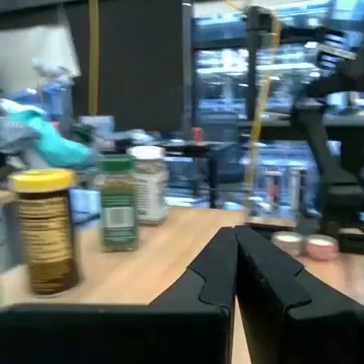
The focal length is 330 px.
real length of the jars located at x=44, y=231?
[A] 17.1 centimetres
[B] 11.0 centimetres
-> [B] 11.0 centimetres
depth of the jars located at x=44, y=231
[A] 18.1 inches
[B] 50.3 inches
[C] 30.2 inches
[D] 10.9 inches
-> [D] 10.9 inches
